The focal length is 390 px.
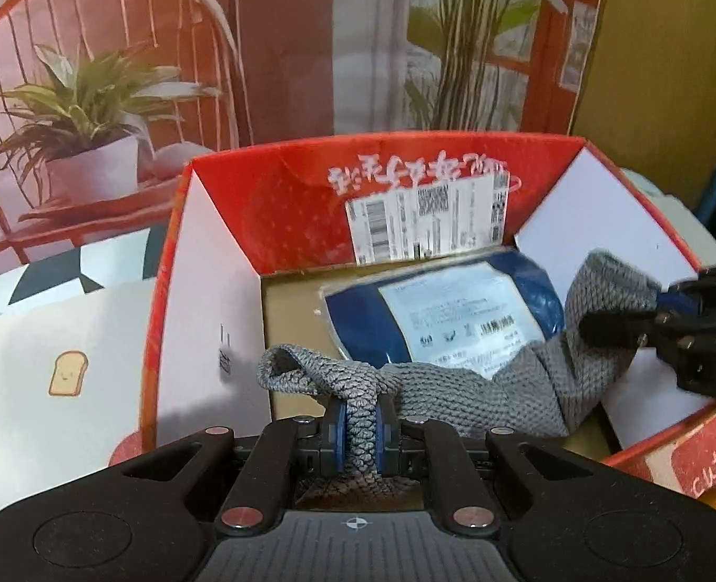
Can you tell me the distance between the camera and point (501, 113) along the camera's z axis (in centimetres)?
50.8

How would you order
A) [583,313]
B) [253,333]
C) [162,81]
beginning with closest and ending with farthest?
[583,313] → [253,333] → [162,81]

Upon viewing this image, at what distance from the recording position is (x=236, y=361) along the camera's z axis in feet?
0.703

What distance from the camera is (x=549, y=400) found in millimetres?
182

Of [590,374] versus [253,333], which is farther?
[253,333]

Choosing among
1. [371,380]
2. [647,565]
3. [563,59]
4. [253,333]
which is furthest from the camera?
[563,59]

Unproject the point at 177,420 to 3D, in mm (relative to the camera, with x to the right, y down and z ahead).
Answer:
(-70, 49, 135)

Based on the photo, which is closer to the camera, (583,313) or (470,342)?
(583,313)

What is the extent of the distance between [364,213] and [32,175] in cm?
47.1

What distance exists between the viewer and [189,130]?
0.434m

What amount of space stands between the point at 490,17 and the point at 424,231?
0.340 metres

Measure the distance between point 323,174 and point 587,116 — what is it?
0.525 metres

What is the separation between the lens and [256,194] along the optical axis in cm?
25.4

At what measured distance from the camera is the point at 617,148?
53.2 centimetres

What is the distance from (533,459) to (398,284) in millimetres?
212

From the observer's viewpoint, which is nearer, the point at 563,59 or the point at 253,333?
the point at 253,333

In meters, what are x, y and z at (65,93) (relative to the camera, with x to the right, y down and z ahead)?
(-0.349, -0.242, 0.329)

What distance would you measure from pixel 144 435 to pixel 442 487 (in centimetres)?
10.3

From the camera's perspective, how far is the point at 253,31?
36.2 cm

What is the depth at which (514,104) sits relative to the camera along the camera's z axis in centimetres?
49.9

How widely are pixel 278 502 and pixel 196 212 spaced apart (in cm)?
19.5

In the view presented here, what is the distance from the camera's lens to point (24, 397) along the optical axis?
0.243 meters

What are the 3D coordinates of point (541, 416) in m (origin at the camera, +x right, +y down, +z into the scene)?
(0.093, 0.062, 0.176)
